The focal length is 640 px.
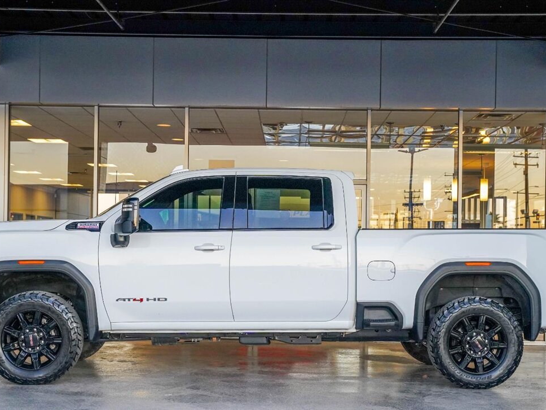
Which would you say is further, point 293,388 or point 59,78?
point 59,78

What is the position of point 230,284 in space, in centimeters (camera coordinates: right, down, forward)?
(-39, 73, 584)

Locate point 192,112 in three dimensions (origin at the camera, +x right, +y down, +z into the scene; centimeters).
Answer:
(-125, -142, 984)

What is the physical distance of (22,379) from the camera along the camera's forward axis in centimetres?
594

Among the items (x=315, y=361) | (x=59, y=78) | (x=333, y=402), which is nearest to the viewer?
(x=333, y=402)

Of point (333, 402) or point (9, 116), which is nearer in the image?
point (333, 402)

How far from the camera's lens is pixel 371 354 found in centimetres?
828

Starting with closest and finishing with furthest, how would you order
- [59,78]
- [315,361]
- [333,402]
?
[333,402]
[315,361]
[59,78]

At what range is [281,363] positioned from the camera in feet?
24.7

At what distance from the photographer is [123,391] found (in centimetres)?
597

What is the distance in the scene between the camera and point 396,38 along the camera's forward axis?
31.6ft

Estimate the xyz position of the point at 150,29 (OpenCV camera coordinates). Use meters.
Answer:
(-1.87, -2.69, 9.75)

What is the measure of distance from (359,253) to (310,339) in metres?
0.95

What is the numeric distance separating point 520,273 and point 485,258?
0.36 meters

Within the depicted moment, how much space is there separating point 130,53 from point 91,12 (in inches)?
32.1

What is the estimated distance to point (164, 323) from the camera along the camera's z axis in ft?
19.3

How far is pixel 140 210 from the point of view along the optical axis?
6.04 m

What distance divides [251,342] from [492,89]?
5871mm

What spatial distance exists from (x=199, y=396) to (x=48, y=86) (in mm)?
5874

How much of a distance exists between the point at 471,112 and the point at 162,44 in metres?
4.84

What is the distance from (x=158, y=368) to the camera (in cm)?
714

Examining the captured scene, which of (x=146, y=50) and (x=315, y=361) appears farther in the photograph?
(x=146, y=50)

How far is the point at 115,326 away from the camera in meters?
5.90
